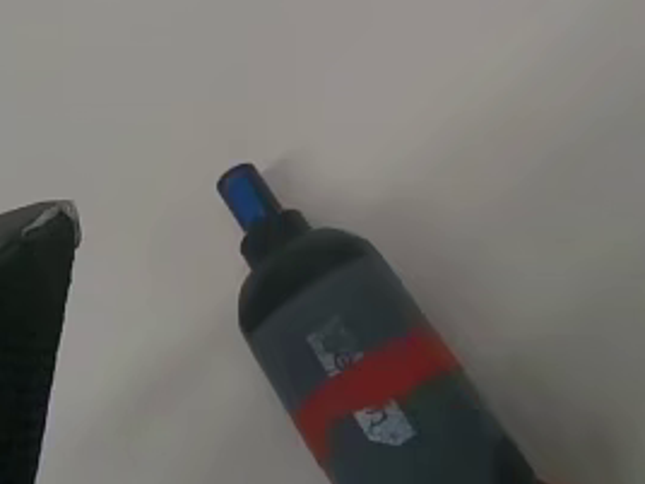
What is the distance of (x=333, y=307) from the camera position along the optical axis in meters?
0.183

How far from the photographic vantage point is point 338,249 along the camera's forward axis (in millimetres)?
191

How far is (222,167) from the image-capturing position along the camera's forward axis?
23.3 centimetres

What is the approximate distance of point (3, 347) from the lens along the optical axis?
0.264 feet

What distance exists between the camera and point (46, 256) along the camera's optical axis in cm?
9.3

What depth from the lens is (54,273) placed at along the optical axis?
0.312 ft

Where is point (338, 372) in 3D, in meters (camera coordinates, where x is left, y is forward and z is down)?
(-0.003, 0.179, 0.023)

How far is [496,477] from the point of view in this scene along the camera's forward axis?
0.555 feet

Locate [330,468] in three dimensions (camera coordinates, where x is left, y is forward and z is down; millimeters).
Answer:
(-2, 179, 41)

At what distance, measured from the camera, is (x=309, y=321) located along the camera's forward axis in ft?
0.601

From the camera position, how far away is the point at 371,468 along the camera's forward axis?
17.3 centimetres

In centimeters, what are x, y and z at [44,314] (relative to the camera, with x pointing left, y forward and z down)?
(2.6, 9.3, 0.7)
